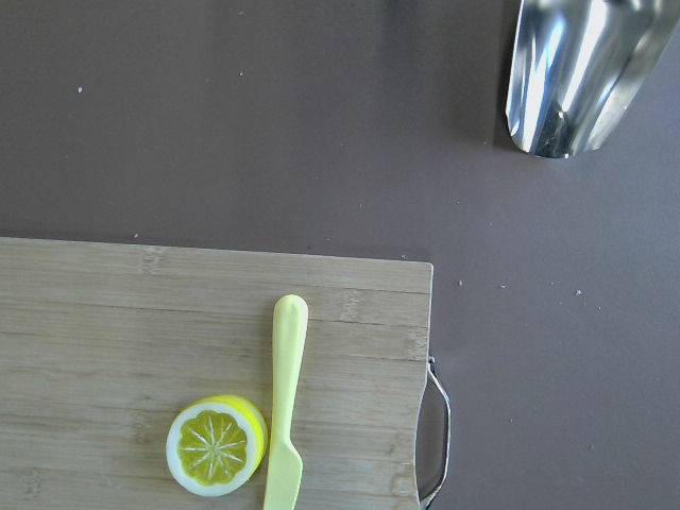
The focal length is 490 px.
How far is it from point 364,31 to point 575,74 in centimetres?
14.2

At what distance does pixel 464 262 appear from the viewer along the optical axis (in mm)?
339

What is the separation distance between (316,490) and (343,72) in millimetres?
282

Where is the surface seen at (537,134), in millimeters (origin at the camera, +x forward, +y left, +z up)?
(325, -130, 79)

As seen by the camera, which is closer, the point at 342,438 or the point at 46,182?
the point at 342,438

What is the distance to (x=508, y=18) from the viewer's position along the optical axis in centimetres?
33.7

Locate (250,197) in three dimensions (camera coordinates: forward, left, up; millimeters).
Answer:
(341, 63, 39)

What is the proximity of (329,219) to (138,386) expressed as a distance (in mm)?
168

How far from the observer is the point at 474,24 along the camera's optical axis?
33.8cm

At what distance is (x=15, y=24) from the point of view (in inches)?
13.57

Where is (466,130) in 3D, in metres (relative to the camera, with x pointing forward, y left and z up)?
(0.338, -0.086, 0.085)

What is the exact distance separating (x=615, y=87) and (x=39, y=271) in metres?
0.395

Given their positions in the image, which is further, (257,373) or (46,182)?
(46,182)

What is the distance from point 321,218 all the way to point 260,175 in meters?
0.051

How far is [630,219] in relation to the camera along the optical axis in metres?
0.336

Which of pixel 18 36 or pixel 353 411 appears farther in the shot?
pixel 18 36

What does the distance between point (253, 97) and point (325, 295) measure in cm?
14.7

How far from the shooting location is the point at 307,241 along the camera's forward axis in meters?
0.341

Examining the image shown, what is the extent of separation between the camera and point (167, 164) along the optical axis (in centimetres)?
34.3

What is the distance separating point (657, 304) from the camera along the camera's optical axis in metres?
0.336

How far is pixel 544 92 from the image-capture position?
31.9 cm
